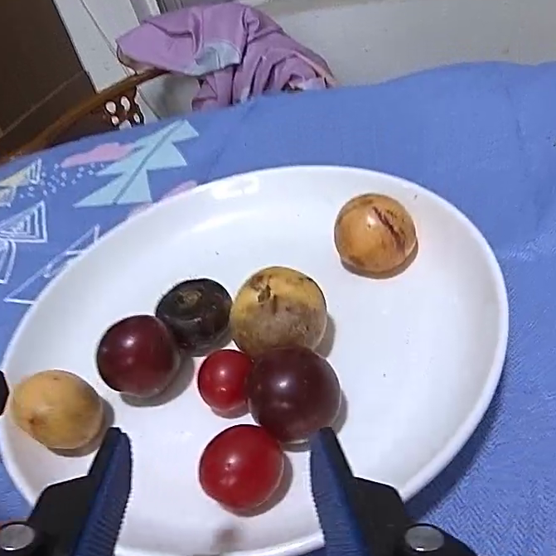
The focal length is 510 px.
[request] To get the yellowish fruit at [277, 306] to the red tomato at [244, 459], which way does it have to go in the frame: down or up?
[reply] down
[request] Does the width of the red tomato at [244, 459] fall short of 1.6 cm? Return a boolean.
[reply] false
